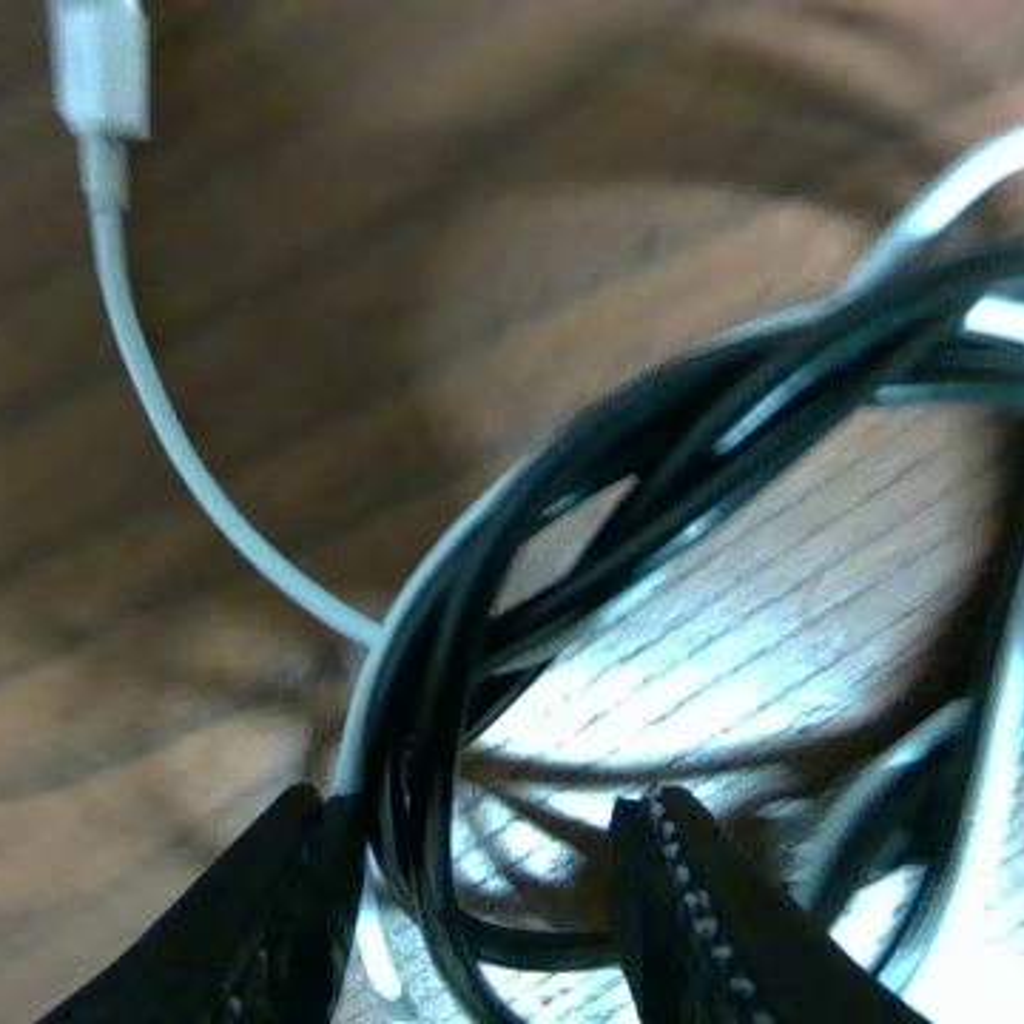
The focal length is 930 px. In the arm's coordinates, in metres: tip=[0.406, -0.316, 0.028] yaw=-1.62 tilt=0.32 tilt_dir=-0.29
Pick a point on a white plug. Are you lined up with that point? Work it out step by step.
White plug: at (103, 75)
Where the gripper would land: (471, 776)
Error right in the image ≈ -0.044 m
Error up in the image ≈ 0.082 m
Image right, in the arm's axes = (cos(yaw), sin(yaw)) = (cos(-1.62), sin(-1.62)) = (-0.049, -0.999)
Image up, in the arm's axes = (-sin(yaw), cos(yaw)) = (0.999, -0.049)
Move = error right · image right + error up · image up = -0.044 · (-0.049, -0.999) + 0.082 · (0.999, -0.049) = (0.084, 0.040) m
Target = tip + move = (0.406, -0.316) + (0.084, 0.040) = (0.490, -0.276) m
Distance to move = √(0.084² + 0.040²) = 0.093 m
Lined up (within 0.02 m)? 0.093 ≥ 0.02, so no
